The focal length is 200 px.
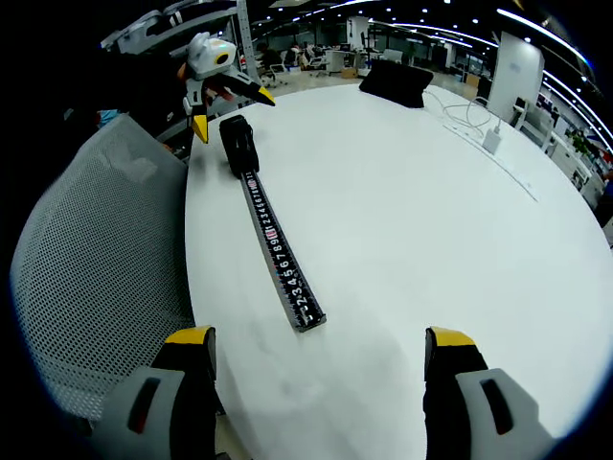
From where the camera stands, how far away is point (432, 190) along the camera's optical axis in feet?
0.825

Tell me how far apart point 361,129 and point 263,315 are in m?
0.372

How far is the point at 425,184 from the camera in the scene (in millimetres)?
259

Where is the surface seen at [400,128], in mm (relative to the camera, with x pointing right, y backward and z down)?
(186, -367, -229)

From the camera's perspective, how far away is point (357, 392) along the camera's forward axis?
0.126 m

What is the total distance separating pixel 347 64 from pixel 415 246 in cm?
529.8

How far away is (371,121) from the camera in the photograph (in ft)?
1.284

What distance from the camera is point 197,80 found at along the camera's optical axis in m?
0.232

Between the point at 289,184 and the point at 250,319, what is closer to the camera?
the point at 250,319

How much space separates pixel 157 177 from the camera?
267 mm

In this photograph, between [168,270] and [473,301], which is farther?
[168,270]

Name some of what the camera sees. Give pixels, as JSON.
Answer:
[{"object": "grey mesh chair", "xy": [97, 259]}]

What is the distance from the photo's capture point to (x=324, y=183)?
0.883 ft

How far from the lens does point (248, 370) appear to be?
141mm

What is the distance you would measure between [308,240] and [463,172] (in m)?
0.299

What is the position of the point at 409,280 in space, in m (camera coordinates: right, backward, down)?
(0.093, -0.181, 0.044)

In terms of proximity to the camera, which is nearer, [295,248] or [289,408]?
[289,408]

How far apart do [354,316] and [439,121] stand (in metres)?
0.542
